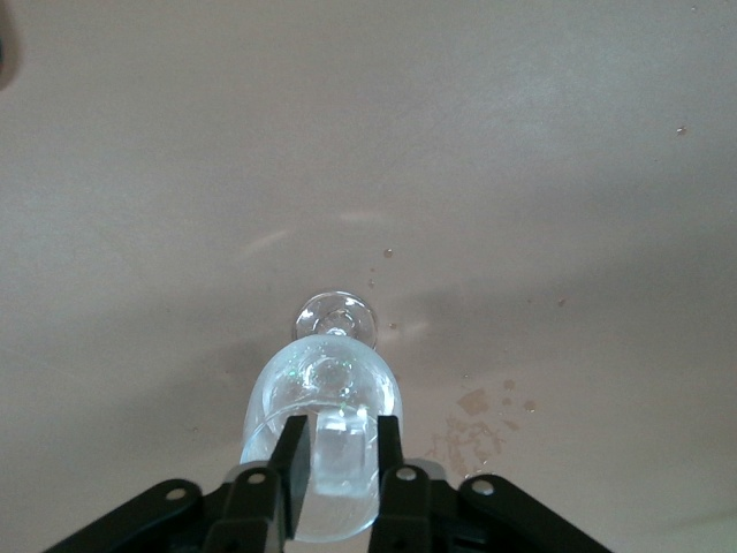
Depth of the surface at (659, 271) from the viewer?
Options: 20.7 centimeters | 37.1 centimeters | 6.5 centimeters | 11.6 centimeters
37.1 centimeters
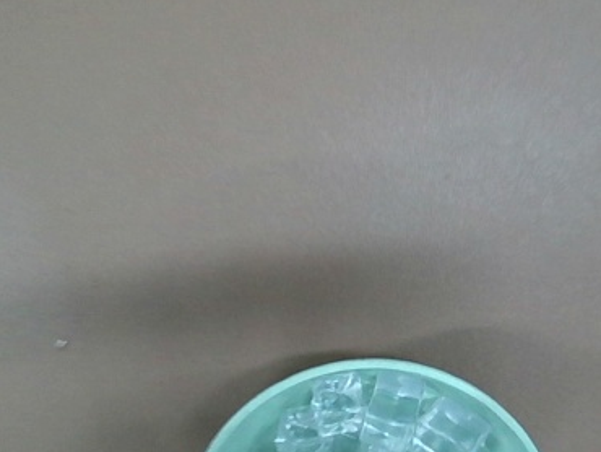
Depth of the surface at (161, 342) from the viewer?
Options: 64.2 centimeters | 27.5 centimeters | 98.0 centimeters | 42.0 centimeters
27.5 centimeters
